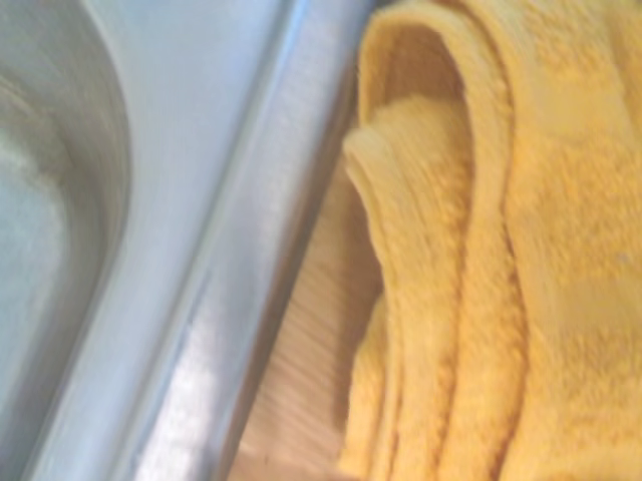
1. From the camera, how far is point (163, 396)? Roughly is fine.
14 centimeters.
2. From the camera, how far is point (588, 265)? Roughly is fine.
14 centimeters.
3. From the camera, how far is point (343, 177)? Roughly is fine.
17 centimeters.
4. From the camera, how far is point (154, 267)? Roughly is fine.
15 centimeters.
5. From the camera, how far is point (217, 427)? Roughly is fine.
15 centimeters.
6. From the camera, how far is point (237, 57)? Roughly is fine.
16 centimeters.
